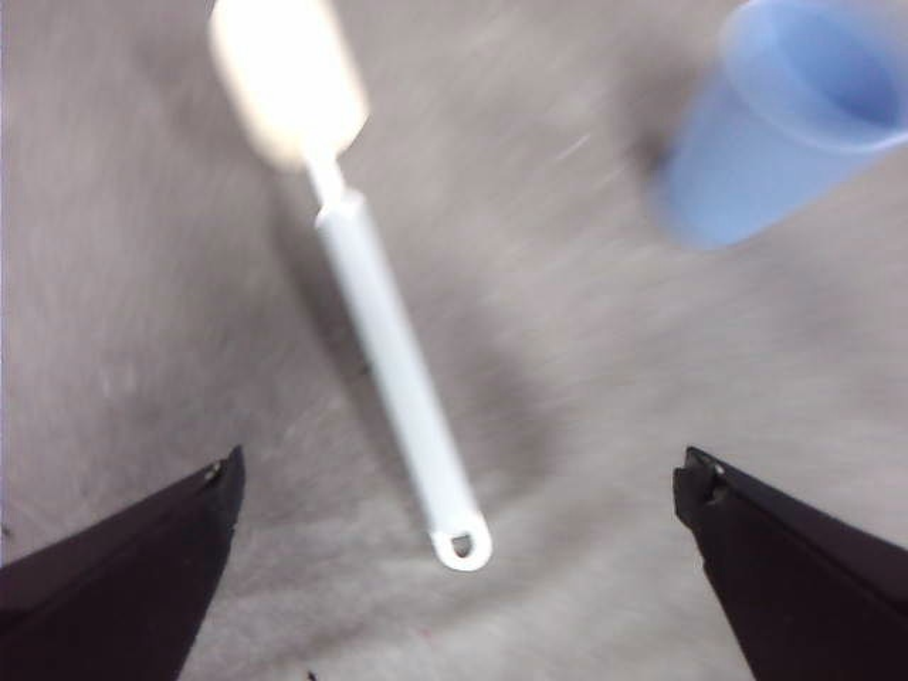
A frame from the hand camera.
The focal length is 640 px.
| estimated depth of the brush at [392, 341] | 28.5 cm |
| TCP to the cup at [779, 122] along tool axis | 14.9 cm |
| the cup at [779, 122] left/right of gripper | right |
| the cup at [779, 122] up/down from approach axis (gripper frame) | up: 6.3 cm |
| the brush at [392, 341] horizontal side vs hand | left |
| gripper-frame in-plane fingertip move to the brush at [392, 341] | left: 3.2 cm, down: 2.8 cm |
